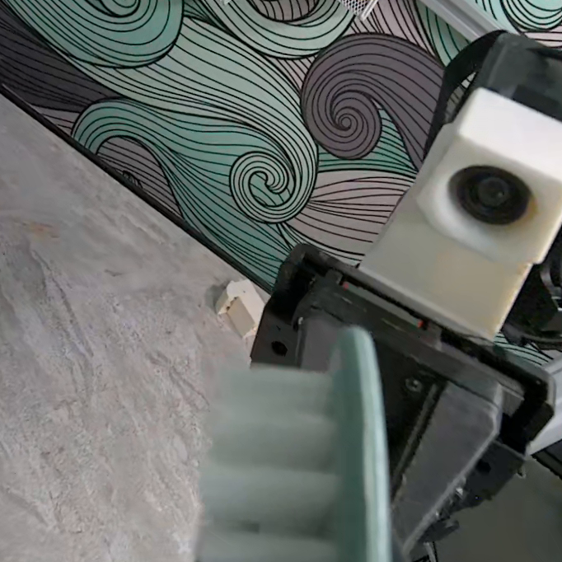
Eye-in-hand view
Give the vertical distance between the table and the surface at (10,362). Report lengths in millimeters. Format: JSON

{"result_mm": 0}

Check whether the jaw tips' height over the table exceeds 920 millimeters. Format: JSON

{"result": false}

